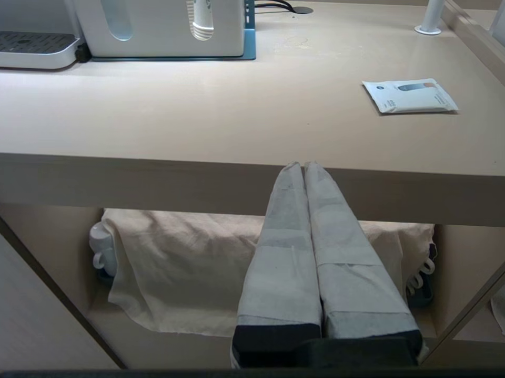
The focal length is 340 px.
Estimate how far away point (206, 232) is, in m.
0.75
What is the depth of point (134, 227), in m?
0.75
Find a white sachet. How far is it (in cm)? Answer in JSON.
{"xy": [412, 96], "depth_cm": 53.3}
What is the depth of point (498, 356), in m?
0.81
